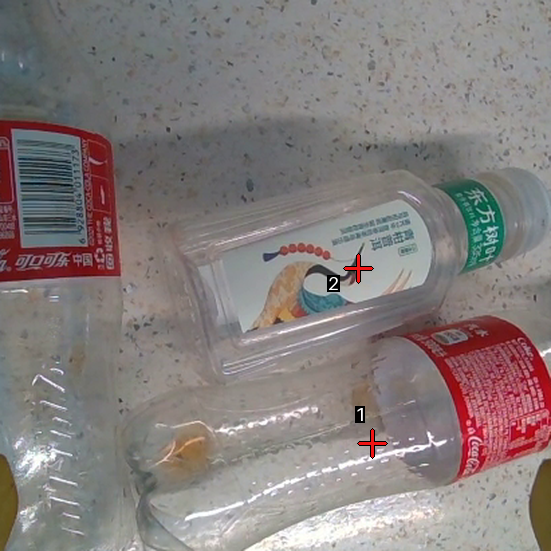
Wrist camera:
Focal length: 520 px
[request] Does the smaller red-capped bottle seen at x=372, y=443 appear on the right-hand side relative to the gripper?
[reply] yes
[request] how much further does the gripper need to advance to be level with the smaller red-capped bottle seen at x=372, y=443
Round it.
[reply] 3 in
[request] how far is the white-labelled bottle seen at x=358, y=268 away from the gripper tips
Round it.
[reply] 4 in
